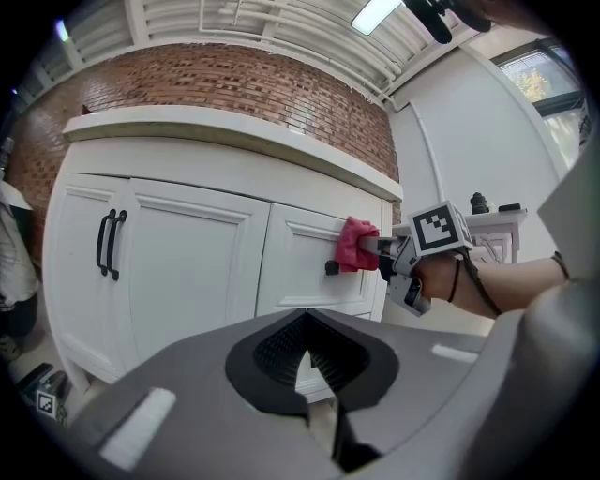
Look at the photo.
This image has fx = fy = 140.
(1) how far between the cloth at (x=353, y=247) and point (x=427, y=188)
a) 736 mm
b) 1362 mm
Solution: b
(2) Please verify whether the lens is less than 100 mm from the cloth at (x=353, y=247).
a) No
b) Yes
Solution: a
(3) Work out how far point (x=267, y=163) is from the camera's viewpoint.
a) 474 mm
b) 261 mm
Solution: b
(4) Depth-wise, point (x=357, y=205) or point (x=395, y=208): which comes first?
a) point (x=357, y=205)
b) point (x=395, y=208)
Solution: a
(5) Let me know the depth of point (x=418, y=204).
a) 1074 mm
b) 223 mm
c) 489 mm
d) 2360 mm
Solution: a
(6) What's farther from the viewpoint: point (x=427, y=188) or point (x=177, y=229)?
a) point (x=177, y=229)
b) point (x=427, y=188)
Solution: b
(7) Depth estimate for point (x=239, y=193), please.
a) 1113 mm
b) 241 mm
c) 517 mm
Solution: b
